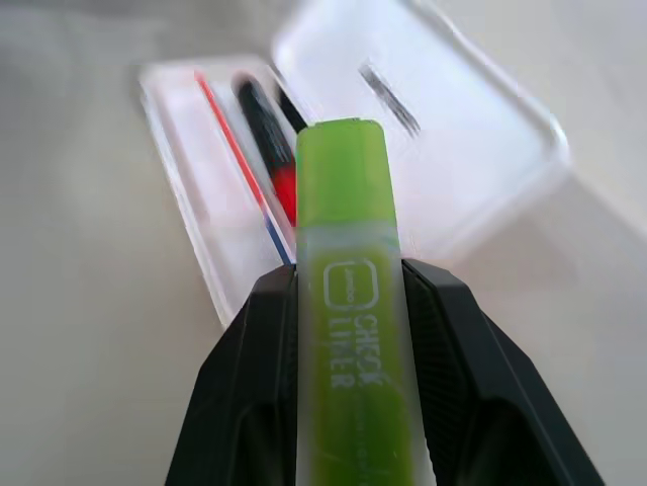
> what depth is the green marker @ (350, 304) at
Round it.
~3 inches.
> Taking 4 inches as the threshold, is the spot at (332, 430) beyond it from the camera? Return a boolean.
False
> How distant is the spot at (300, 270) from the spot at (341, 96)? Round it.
~7 inches.
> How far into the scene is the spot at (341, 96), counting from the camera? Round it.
~10 inches.
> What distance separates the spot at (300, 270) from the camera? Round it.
~4 inches.
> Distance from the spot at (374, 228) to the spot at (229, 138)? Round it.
~7 inches.
